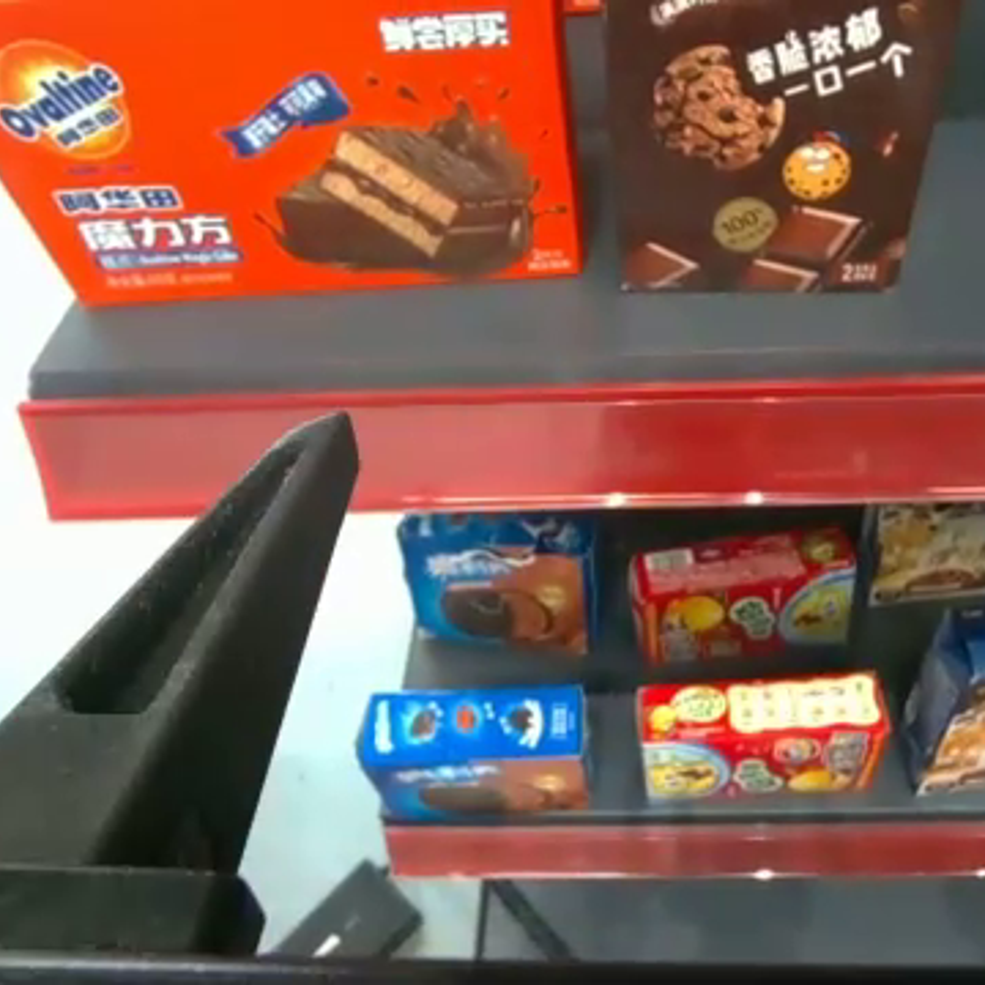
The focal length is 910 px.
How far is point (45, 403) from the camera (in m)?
0.28
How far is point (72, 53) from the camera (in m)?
0.24
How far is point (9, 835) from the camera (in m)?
0.07
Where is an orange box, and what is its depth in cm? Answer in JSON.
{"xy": [269, 146], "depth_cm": 25.8}
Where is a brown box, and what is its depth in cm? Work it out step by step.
Location: (775, 94)
Edge pixels: (614, 146), (926, 146)
Span in pixels = 926 - 614 = 312 px
Actual span ≈ 8.3 cm
Depth = focal length * actual span / span in pixels = 910 * 8.3 / 312 = 24.2 cm
